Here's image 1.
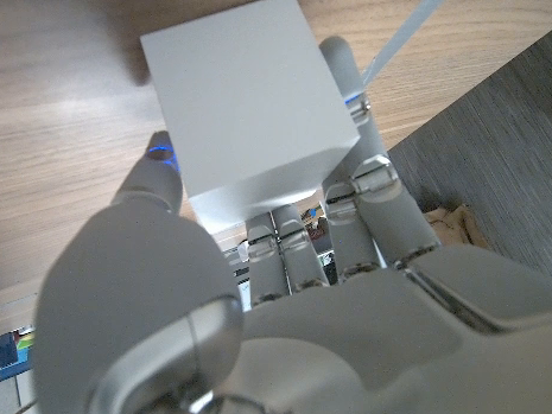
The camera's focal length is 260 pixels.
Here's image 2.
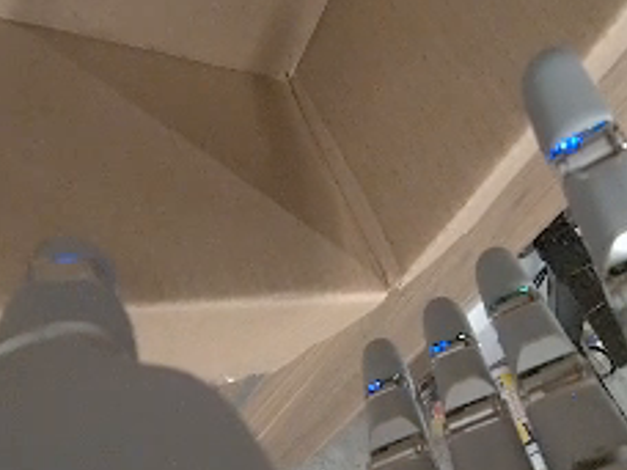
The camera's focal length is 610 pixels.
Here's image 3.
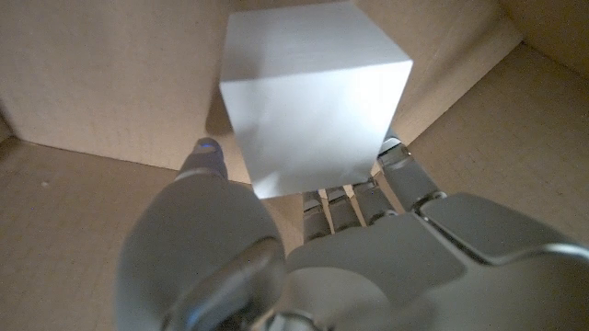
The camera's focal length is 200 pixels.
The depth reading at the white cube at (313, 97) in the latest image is 7.8 centimetres.
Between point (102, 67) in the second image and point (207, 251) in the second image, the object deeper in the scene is point (102, 67) in the second image.
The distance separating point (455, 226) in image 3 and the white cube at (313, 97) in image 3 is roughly 6.4 centimetres.
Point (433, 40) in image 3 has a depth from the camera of 14.0 centimetres.
